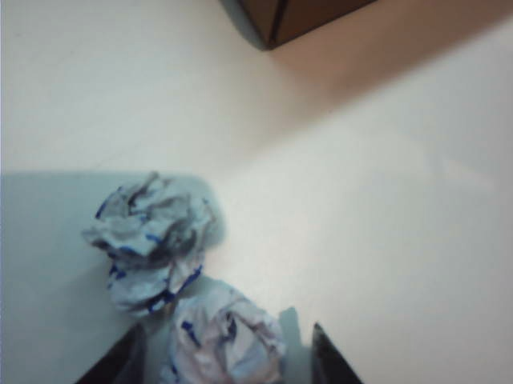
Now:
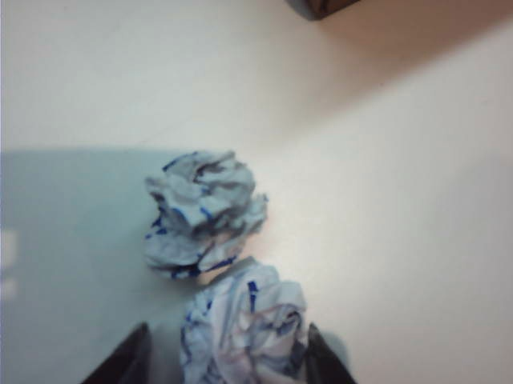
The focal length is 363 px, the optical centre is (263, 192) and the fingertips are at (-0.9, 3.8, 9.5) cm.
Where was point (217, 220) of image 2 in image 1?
[167, 240]
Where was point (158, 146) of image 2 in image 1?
[112, 169]
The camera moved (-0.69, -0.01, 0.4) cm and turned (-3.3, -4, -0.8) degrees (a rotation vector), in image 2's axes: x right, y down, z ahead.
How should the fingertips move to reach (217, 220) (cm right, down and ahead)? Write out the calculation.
In image 1: (167, 240)
Lens distortion: small
Without the rotation = (167, 240) rotated by (3.3, 4, 0.8) degrees = (194, 217)
Shift in x = 194 - 217 = -23 px
Pixels from centre = 194 - 263 = -69 px
Depth = (focal length × move right - pixels from centre × move ahead) / shift = (363 × (-0.69) - (-69) × 0.4) / (-23) = (-250.47 - (-27.6)) / (-23) = -222.87 / (-23) = 9.7 cm
Right of the camera = (x - centre x) × depth / focal length = (217 - 263) × 9.7 / 363 = -1.2 cm
Down from the camera = (y - centre y) × depth / focal length = (220 - 192) × 9.7 / 363 = 0.7 cm
Offset = (right, down, depth) - fingertips = (-1.2, 0.7, 9.7) - (-0.9, 3.8, 9.5) = (-0.3, -3.1, 0.2) cm
Would closing now pinch that exact spot? no
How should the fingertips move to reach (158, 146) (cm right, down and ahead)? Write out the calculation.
In image 1: (112, 169)
Lens distortion: small
Without the rotation = (112, 169) rotated by (3.3, 4, 0.8) degrees = (141, 147)
Shift in x = 141 - 158 = -17 px
Pixels from centre = 141 - 263 = -122 px
Depth = (focal length × move right - pixels from centre × move ahead) / shift = (363 × (-0.69) - (-122) × 0.4) / (-17) = (-250.47 - (-48.8)) / (-17) = -201.67 / (-17) = 11.9 cm
Right of the camera = (x - centre x) × depth / focal length = (158 - 263) × 11.9 / 363 = -3.4 cm
Down from the camera = (y - centre y) × depth / focal length = (146 - 192) × 11.9 / 363 = -1.5 cm
Offset = (right, down, depth) - fingertips = (-3.4, -1.5, 11.9) - (-0.9, 3.8, 9.5) = (-2.5, -5.3, 2.4) cm
Would closing now pinch that exact spot? no
